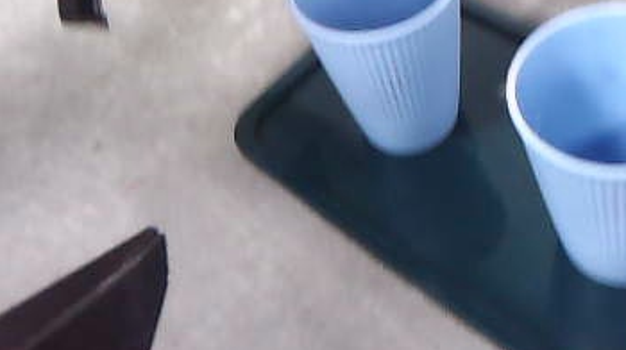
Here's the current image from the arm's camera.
The horizontal offset in the image from the tool tip to the blue cup seen at column 621, row 88 is 0.094 metres right.
The left/right gap between the gripper fingers and the tray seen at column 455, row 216 measures 0.022 metres right.
Moving straight along its axis, the tool tip reaches the level of the tray after 0.247 metres.
